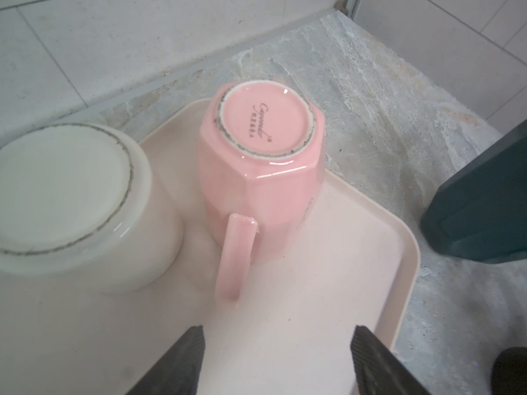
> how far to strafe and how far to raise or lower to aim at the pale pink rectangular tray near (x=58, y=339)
left by 145 millimeters, down by 50 millimeters
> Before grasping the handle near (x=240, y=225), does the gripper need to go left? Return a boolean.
true
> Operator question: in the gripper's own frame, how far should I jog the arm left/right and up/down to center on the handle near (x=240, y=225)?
left by 20 millimeters, up by 29 millimeters
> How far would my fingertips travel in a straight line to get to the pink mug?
78 millimeters
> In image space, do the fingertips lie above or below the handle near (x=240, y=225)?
below
